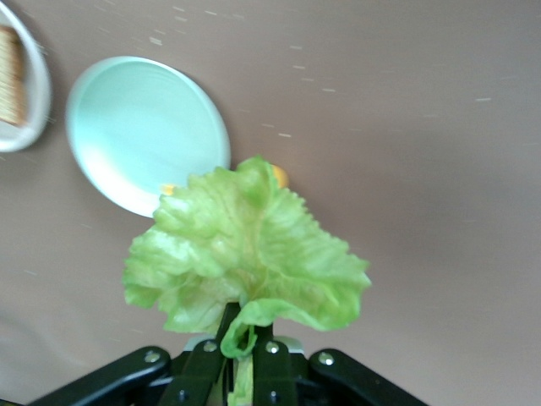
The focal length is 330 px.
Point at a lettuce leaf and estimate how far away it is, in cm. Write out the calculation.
Pixel: (233, 237)
Endpoints: (183, 331), (306, 209)
Size in pixels = √((306 - 183)² + (331 - 209)²) = 173 px
Physical size ≈ 8.4 cm
Depth = focal length × physical size / size in pixels = 330 × 8.4 / 173 = 16.0 cm
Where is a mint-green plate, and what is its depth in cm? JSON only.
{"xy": [145, 128], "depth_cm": 40.8}
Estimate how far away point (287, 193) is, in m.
0.15
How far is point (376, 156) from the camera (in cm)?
38.5
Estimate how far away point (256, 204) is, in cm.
15.0
